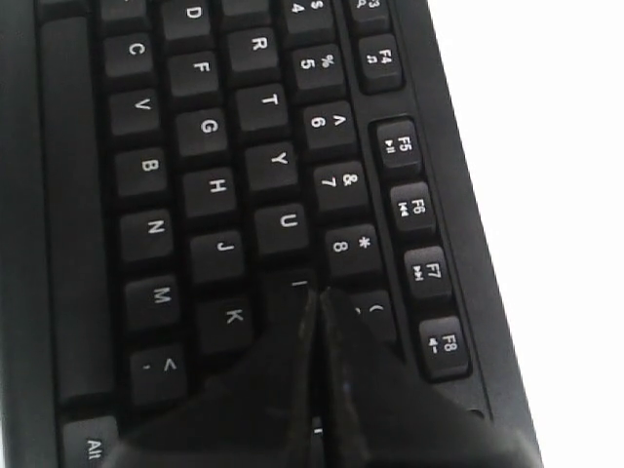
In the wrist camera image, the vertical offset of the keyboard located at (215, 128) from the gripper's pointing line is 1.9in up.
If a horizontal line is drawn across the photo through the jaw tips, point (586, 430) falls below it.
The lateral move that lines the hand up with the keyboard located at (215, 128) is 1.2in to the left.
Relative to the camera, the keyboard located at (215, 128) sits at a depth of 5.7in.
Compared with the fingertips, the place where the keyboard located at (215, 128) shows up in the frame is higher.
